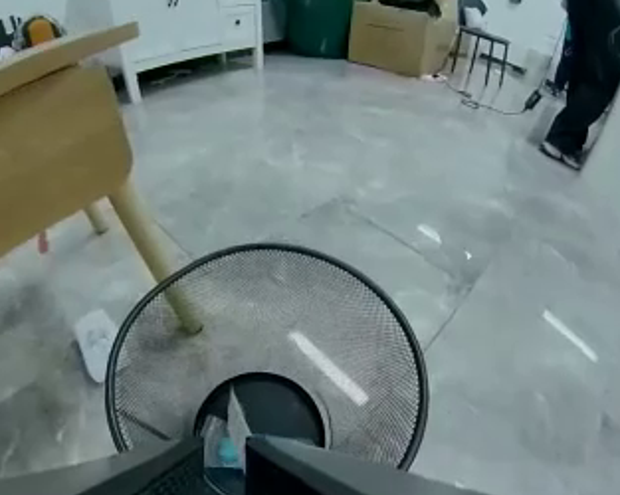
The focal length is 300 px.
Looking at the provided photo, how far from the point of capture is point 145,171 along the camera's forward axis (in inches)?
34.03

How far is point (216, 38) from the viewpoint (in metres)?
1.603

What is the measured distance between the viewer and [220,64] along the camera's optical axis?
6.789ft

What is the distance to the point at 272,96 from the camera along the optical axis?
1464 millimetres

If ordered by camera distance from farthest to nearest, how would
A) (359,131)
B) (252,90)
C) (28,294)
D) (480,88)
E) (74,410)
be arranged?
(480,88) > (252,90) > (359,131) > (28,294) > (74,410)

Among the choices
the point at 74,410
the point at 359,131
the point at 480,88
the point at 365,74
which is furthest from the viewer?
the point at 480,88

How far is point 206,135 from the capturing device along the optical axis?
3.517 ft

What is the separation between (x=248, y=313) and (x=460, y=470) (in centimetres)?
43.3

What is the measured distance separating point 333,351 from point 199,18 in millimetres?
1876

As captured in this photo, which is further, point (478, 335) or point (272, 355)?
point (478, 335)

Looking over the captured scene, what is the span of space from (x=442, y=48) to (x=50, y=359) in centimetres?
293.5

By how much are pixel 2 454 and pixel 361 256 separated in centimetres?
78.5

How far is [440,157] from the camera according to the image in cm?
110.9

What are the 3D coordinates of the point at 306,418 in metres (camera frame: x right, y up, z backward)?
(0.004, -0.246, -0.396)

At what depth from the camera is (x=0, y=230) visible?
0.157 m

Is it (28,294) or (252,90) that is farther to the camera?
(252,90)

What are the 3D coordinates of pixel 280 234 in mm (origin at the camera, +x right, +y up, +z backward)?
(-66, 30, -690)

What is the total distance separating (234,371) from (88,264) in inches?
17.12

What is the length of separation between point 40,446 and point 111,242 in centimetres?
47.7

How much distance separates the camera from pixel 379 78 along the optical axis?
196.0 centimetres

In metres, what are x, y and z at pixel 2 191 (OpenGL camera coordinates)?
(-0.215, 0.052, -0.147)

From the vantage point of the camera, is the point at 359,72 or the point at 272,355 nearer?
the point at 272,355

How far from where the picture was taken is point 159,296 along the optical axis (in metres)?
0.229
